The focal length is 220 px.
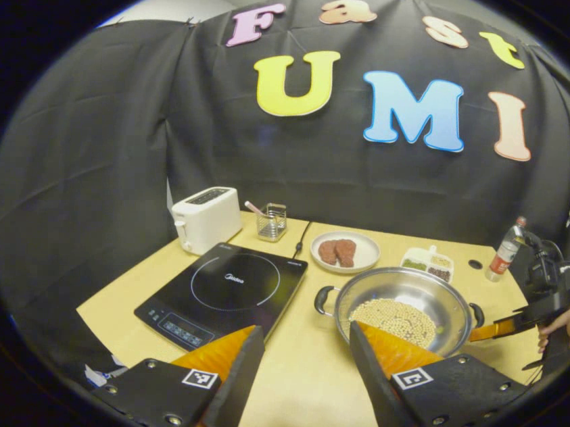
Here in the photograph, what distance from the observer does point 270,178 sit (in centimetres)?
88.1

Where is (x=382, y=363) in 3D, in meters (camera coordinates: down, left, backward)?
(0.093, -0.050, -0.080)

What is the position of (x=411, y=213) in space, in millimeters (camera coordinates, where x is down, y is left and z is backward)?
(-2, -479, -721)

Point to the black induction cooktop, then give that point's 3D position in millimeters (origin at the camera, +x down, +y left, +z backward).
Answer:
(226, 287), at (189, 136, -455)

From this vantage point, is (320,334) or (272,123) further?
(272,123)

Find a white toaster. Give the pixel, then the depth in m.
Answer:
(206, 217), 0.619 m

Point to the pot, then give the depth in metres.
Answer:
[395, 285], 0.433 metres

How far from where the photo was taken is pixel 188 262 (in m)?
0.621

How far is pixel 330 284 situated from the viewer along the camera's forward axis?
524 mm

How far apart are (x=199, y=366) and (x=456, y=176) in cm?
87.4

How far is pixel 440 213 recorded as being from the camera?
0.671m

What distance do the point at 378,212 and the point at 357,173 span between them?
18.9 centimetres

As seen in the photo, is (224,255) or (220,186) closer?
(224,255)

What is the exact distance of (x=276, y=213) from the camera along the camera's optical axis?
0.803m

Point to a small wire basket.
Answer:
[272, 221]

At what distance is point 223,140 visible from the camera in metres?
0.885

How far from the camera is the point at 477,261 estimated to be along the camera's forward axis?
53.0cm

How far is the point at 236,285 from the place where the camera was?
0.463 metres

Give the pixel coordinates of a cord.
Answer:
(299,248)

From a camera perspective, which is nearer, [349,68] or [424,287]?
[424,287]

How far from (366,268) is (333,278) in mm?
99

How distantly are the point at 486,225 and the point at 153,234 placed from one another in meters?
1.581
